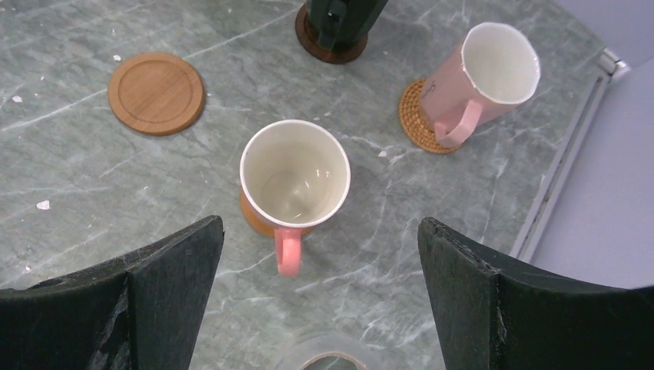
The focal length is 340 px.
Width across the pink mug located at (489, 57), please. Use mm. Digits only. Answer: 72
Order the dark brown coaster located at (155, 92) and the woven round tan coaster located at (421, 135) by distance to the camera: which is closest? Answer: dark brown coaster
